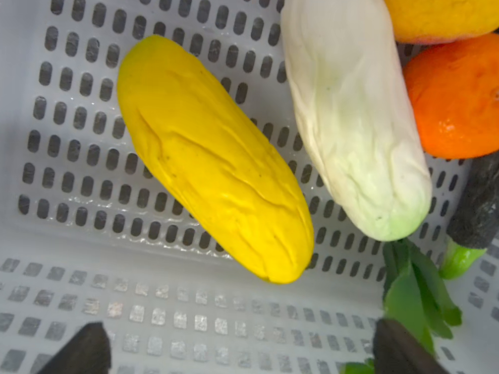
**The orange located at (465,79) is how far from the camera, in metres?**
around 0.152 m

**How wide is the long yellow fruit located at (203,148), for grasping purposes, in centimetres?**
around 4.4 cm

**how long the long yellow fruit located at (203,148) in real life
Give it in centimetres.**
around 11.4 cm

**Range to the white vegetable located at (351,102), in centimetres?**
around 14.4 cm

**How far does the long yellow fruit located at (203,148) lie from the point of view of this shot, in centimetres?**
around 13.7 cm

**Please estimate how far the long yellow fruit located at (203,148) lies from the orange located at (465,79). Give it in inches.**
around 4.7 in

